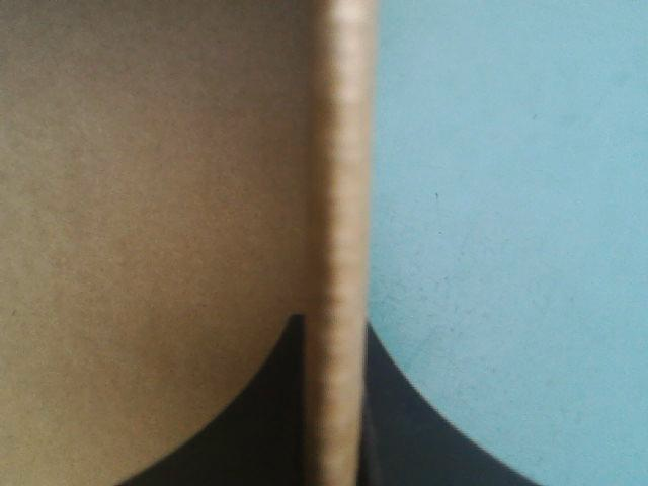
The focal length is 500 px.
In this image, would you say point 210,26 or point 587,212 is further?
point 587,212

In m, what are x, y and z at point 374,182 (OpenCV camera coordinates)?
(0.035, -0.025, 0.343)

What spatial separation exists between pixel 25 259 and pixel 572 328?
303 mm

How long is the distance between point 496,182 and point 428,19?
0.426 feet

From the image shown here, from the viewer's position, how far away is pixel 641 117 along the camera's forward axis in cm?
34.3

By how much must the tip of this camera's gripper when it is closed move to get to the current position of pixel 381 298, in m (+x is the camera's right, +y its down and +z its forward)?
(0.037, 0.020, 0.205)

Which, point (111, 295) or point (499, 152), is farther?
point (499, 152)

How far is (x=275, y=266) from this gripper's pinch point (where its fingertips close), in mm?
39

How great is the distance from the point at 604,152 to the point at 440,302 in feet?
0.495

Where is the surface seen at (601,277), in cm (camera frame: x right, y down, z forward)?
(17.9, 3.8, 32.4)

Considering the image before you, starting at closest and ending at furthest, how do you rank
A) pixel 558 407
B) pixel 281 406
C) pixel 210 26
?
pixel 281 406
pixel 210 26
pixel 558 407

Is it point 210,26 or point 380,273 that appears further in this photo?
point 380,273

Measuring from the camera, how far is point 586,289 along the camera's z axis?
32.3 cm

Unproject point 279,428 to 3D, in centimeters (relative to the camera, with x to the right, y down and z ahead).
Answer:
(-0.6, 3.0, 7.3)

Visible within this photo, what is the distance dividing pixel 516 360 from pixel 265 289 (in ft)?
0.734

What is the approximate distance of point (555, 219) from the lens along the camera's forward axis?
33.2 centimetres

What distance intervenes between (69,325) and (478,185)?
0.265 m

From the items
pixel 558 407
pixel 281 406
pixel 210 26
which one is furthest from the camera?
pixel 558 407

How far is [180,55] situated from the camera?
14.1cm

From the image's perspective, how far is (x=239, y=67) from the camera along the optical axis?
14.2 cm

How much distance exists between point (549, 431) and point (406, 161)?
19.1cm

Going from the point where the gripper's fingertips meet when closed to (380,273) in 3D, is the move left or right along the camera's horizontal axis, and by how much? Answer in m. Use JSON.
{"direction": "right", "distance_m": 0.036}

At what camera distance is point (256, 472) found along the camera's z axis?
0.061 m

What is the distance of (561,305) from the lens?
32.2cm

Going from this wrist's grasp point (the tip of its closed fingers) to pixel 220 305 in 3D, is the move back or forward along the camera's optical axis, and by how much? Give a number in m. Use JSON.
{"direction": "forward", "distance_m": 0.034}

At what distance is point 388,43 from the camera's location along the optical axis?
364 mm

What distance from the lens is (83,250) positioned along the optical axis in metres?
0.151
